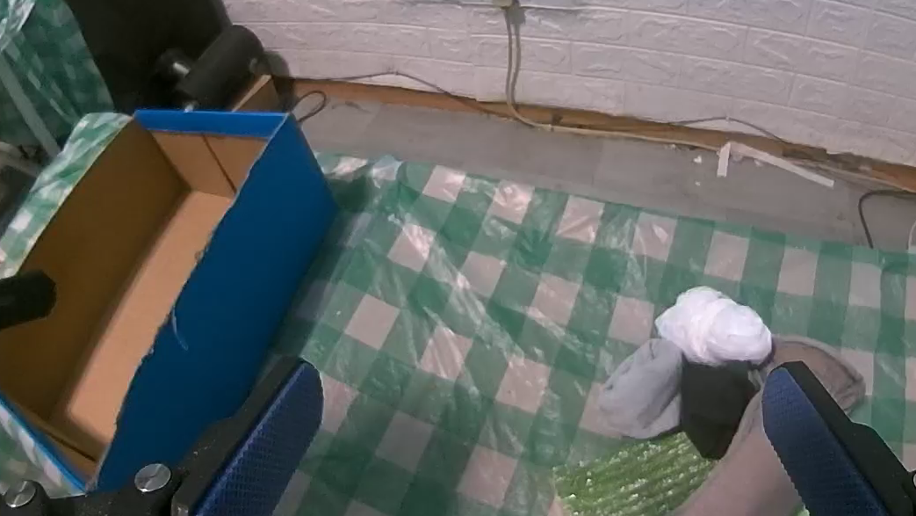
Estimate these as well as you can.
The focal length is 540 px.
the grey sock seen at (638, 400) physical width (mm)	48
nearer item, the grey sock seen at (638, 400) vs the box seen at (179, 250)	grey sock
